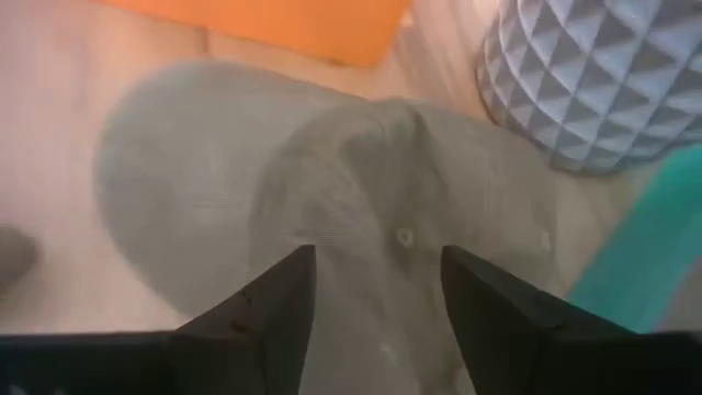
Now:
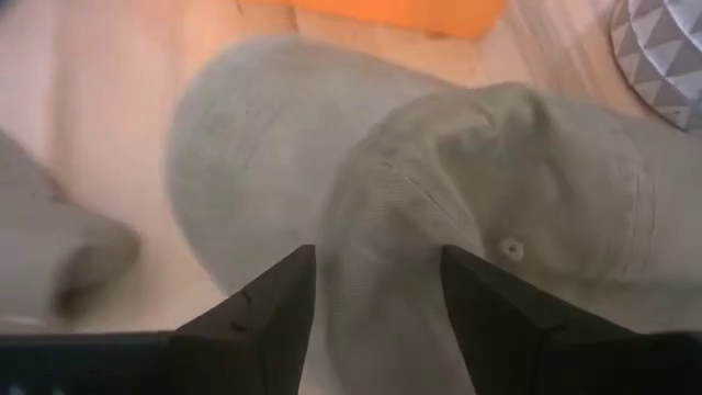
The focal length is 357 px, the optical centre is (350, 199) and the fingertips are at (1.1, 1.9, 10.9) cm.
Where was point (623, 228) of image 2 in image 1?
[481, 216]
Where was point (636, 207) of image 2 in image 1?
[487, 199]
